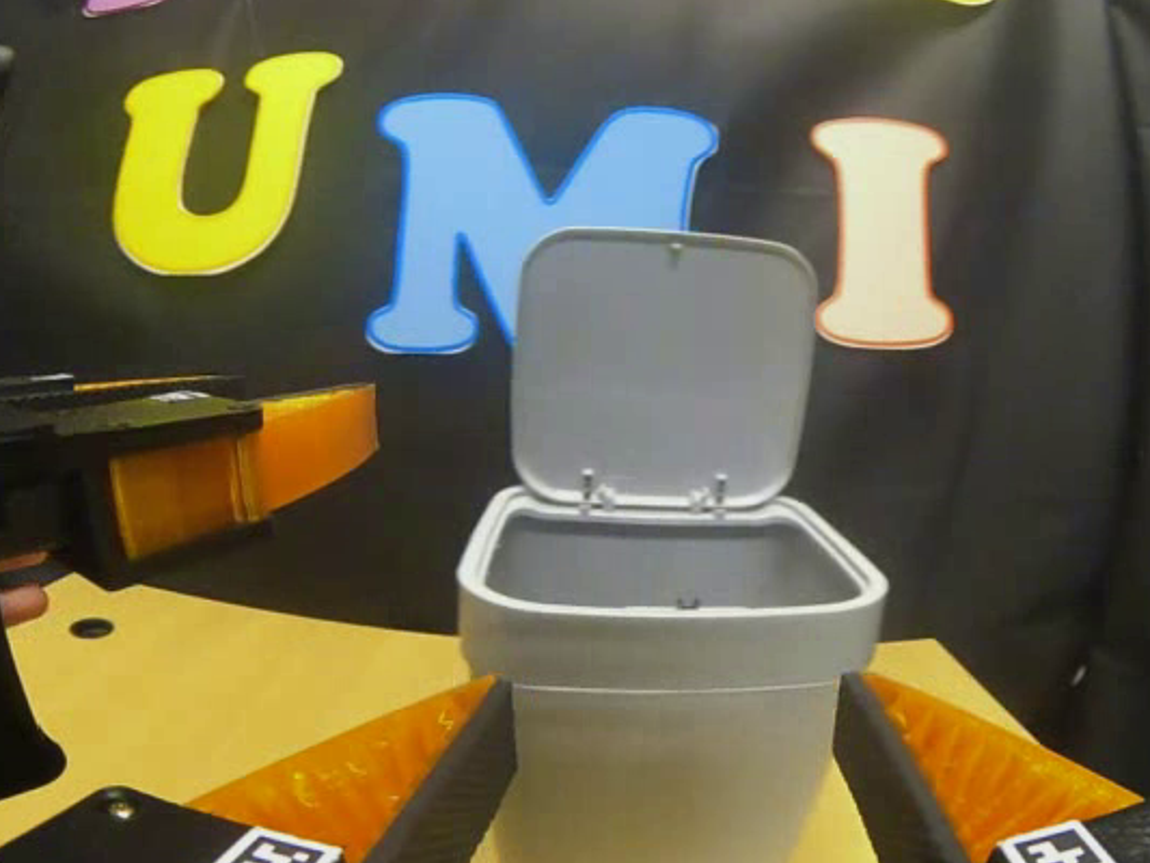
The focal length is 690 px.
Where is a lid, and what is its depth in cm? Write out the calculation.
Location: (661, 320)
Edge pixels: (512, 357), (806, 381)
Apparent size = √((806 - 512)² + (381 - 357)²) = 295 px
True size ≈ 19.9 cm
Depth = focal length · true size / apparent size = 690 · 19.9 / 295 = 46.5 cm
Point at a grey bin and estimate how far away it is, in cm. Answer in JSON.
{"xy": [669, 745], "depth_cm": 29.1}
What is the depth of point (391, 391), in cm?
67.1
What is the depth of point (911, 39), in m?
0.71
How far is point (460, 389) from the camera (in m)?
0.68
